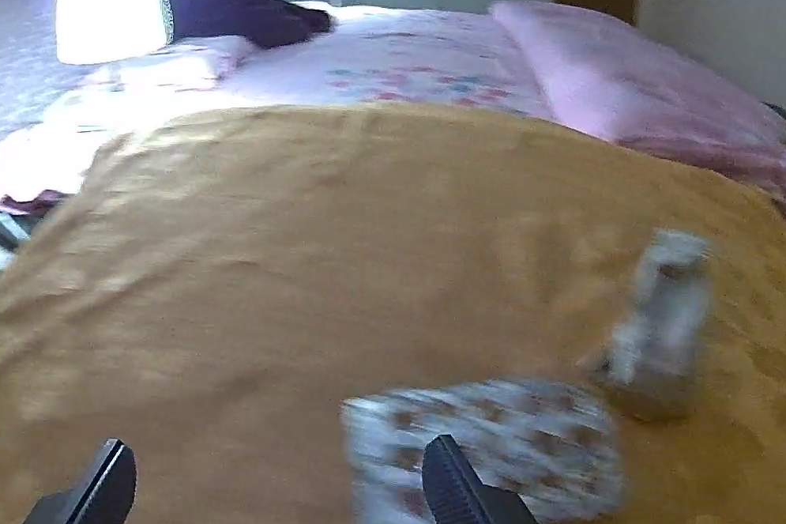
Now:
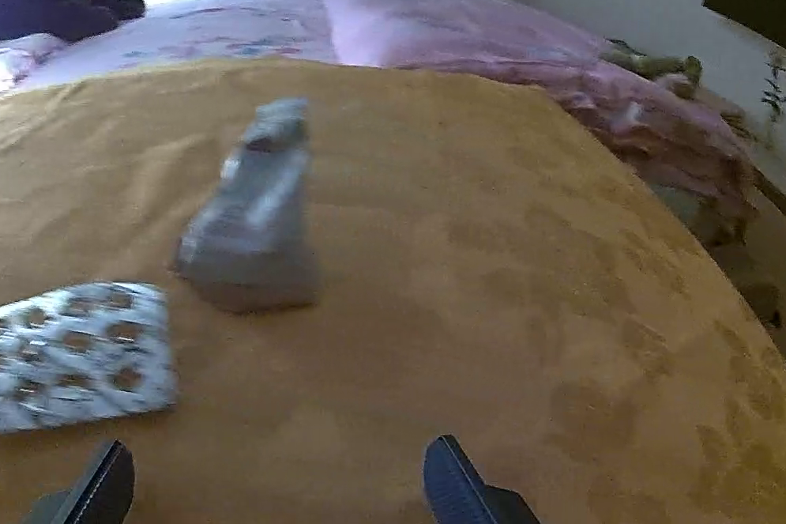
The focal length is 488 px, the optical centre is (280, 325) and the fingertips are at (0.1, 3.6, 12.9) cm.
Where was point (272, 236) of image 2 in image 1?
[686, 361]
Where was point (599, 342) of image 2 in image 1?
out of view
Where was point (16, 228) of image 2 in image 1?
[396, 285]
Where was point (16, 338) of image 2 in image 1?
[477, 430]
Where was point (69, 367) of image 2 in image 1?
[544, 468]
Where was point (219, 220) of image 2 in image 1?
[646, 340]
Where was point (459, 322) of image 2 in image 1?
[768, 442]
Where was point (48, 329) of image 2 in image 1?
[510, 424]
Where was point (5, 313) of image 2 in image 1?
[446, 396]
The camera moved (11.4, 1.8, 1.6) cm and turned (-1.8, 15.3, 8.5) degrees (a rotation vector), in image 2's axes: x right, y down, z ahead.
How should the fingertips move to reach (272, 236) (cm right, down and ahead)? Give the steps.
In image 1: (686, 361)
Lens distortion: too large to triangulate
Depth: about 15.4 cm
Right of the camera = (x - centre x) * depth / focal length = (272 - 280) * 15.4 / 488 = -0.3 cm
Down from the camera = (y - centre y) * depth / focal length = (236 - 325) * 15.4 / 488 = -2.8 cm
From the fingertips = (right, down, depth) - fingertips = (-0.3, -2.8, 15.4) - (0.1, 3.6, 12.9) = (-0.4, -6.4, 2.5) cm
Is that point where the fingertips would close? no
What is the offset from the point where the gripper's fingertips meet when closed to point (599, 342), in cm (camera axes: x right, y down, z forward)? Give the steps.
In image 1: out of view, so can't triangulate
Depth: about 15.4 cm
Right of the camera: about 11.9 cm
Down from the camera: about 0.7 cm
From the fingertips = (right, down, depth) - fingertips = (11.9, 0.7, 15.4) - (0.1, 3.6, 12.9) = (11.8, -2.9, 2.5) cm
Is that point where the fingertips would close? no
